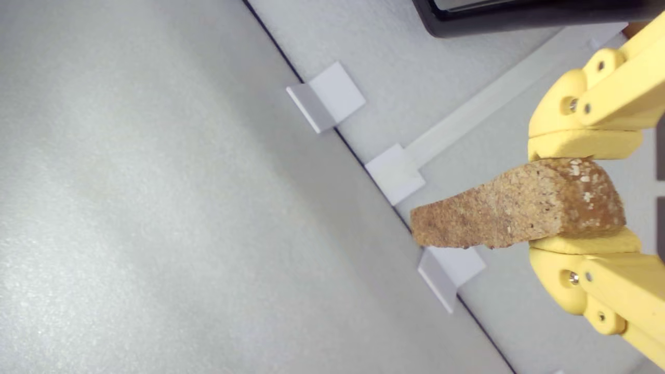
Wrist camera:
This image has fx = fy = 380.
### In this image, is the white block near (x=391, y=168) narrower than 30 mm?
no

### Along the viewing direction, how far away is the white block near (x=391, y=168)? Tell me briefly.
Somewhere near 545 mm.

